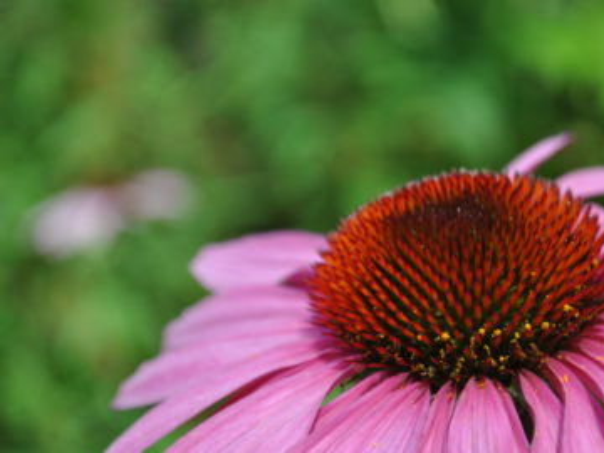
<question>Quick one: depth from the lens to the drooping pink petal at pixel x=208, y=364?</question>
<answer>Approx. 17.8 centimetres.</answer>
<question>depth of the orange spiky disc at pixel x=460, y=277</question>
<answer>Approx. 16.9 centimetres.</answer>
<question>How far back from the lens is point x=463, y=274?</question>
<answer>Approx. 16.9 centimetres.</answer>
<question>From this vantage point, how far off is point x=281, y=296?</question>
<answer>Approx. 19.3 centimetres.</answer>
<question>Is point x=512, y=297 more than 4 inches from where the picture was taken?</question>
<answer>Yes.</answer>
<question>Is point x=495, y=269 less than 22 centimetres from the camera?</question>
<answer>Yes.</answer>
